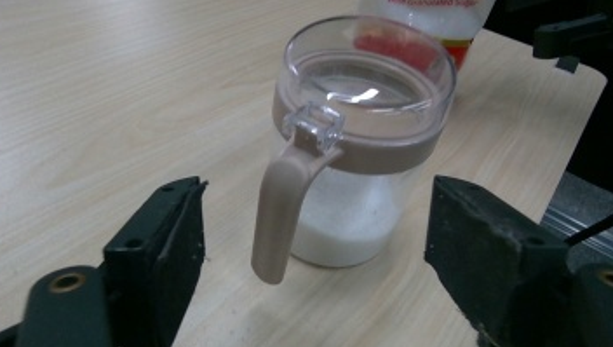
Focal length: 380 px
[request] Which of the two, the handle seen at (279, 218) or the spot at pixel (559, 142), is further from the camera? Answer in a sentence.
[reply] I think the spot at pixel (559, 142).
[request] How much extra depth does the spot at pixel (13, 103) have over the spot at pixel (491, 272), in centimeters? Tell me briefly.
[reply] Just about 19.7 centimetres.
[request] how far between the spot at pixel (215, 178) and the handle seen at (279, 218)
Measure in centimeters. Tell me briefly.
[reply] Just about 11.6 centimetres.
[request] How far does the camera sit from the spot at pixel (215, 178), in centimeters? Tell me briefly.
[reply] 24.9 centimetres, roughly.
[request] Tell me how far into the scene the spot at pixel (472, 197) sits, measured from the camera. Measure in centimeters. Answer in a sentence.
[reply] It's roughly 8.8 centimetres from the lens.
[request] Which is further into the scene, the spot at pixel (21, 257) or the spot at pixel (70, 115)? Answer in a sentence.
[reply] The spot at pixel (70, 115) is the more distant one.
